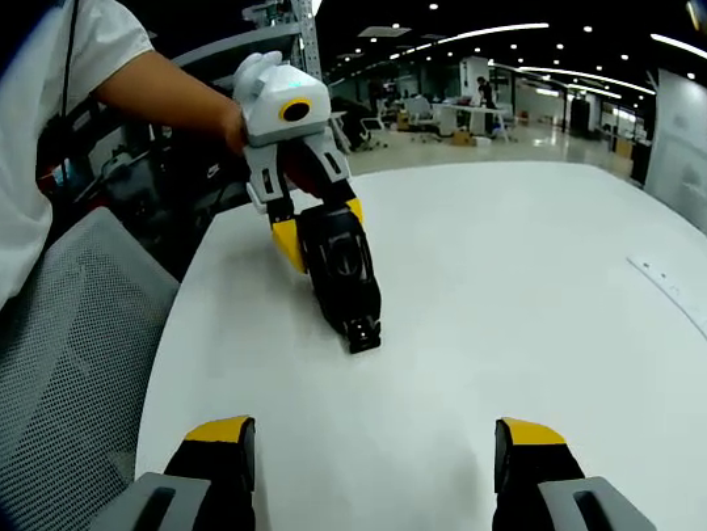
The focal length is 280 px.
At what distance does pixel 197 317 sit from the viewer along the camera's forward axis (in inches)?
10.71

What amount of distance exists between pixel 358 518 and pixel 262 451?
0.073 meters

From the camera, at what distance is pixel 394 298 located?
0.835 ft

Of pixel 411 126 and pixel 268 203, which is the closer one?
pixel 268 203

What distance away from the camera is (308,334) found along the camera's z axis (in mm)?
229

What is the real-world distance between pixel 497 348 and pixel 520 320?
3.9 centimetres

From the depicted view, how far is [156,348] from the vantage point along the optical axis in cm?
26.4

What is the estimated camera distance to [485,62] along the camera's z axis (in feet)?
13.051

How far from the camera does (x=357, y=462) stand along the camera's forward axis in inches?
5.11

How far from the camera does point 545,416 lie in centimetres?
12.5

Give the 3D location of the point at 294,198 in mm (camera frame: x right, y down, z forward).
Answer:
(-125, -140, 563)

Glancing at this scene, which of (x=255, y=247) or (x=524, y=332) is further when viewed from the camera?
(x=255, y=247)

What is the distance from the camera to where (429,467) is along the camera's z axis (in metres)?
0.120

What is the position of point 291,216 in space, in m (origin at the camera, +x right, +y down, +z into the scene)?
(-0.060, -0.047, 0.261)

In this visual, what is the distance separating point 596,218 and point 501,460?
0.472 m

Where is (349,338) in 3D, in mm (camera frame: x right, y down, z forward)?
(-3, 55, 205)

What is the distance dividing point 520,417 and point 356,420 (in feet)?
0.343

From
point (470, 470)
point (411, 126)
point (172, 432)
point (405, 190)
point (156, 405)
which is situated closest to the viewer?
point (470, 470)

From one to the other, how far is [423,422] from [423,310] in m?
0.107

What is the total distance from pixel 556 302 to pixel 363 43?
6223 millimetres

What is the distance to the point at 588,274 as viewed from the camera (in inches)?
8.93

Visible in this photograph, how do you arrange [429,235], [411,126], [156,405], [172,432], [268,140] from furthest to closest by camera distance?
[411,126] → [429,235] → [268,140] → [156,405] → [172,432]

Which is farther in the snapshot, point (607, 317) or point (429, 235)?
point (429, 235)
